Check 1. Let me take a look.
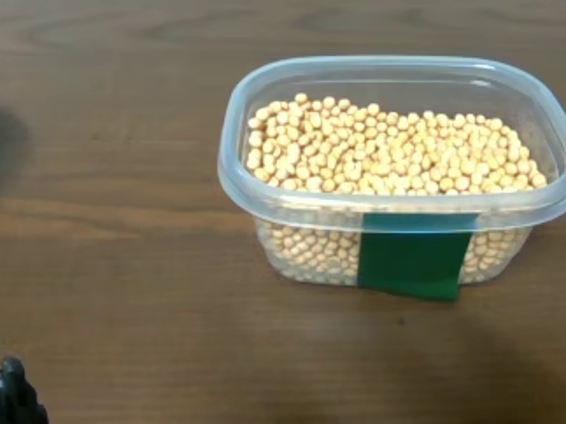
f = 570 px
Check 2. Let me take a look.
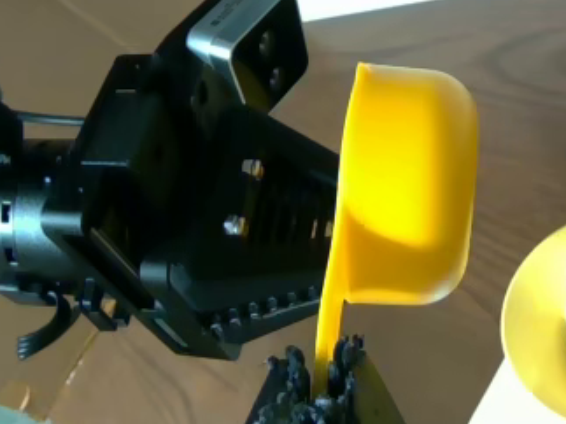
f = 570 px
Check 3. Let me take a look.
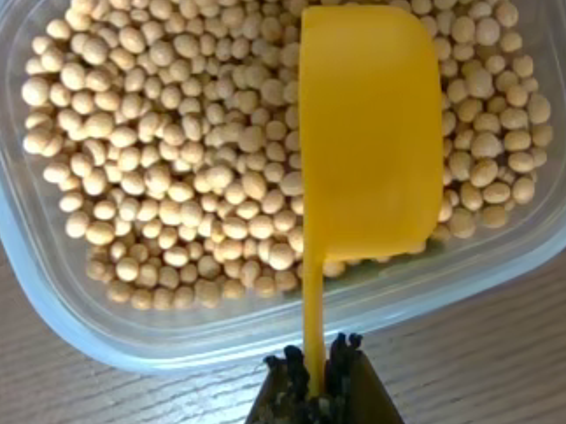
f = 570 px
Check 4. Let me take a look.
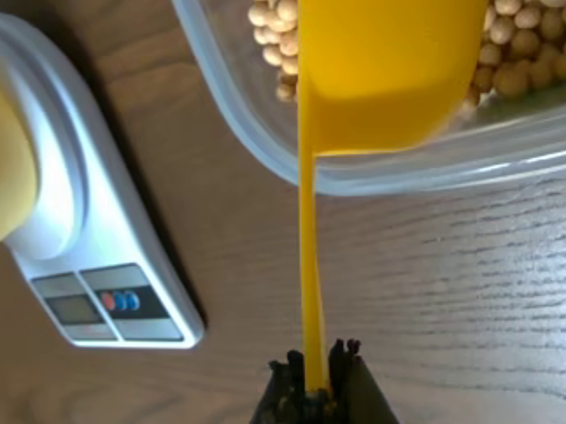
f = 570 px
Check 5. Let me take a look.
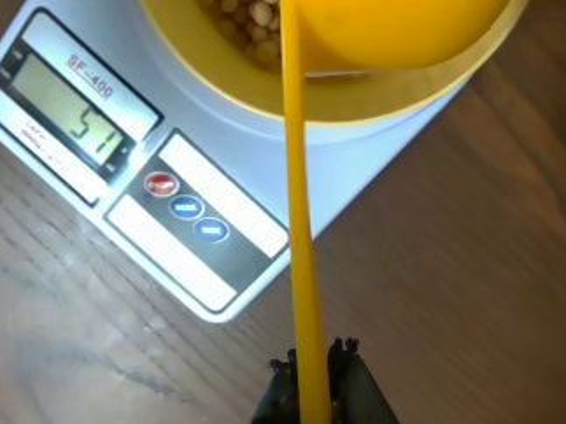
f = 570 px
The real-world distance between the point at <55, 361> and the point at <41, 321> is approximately 22 millimetres.
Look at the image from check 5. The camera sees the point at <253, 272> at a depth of 248 millimetres.
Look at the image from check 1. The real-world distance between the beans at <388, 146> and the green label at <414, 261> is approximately 63 millimetres.
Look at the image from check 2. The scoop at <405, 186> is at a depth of 112 millimetres.
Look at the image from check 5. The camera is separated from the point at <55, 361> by 290 millimetres.
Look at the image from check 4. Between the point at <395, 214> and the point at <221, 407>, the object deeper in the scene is the point at <221, 407>.
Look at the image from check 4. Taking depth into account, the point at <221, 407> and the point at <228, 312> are 81 millimetres apart.
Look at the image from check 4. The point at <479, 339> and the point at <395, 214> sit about 61 millimetres from each other.
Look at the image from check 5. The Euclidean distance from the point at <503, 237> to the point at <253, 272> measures 113 millimetres.
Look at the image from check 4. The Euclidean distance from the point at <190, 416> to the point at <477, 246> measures 263 millimetres.
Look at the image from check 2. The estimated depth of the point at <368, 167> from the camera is 112 millimetres.
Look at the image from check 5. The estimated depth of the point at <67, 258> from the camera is 277 millimetres.
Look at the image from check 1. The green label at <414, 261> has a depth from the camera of 256 millimetres.
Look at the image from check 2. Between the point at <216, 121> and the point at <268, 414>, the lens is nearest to the point at <268, 414>.
